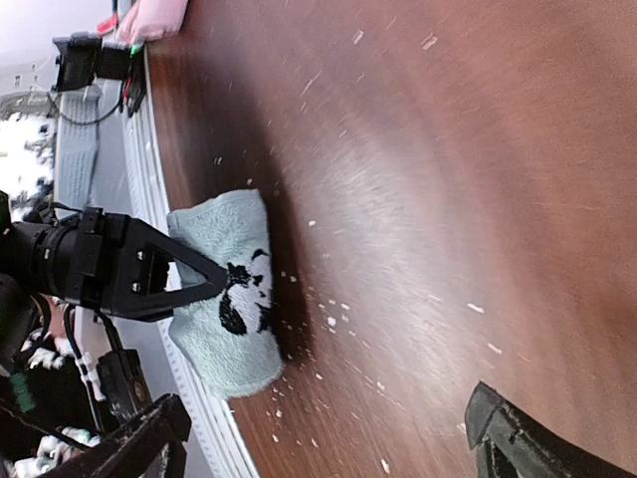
> Does the spot at (388, 284) sit beyond the 280 millimetres mark from the camera?
no
> Does the spot at (446, 225) sit beyond the 70 millimetres mark from the camera?
yes
> Does the spot at (420, 365) sit beyond the 110 millimetres mark from the camera?
yes
> Does the spot at (418, 356) sit beyond the 350 millimetres mark from the camera?
no
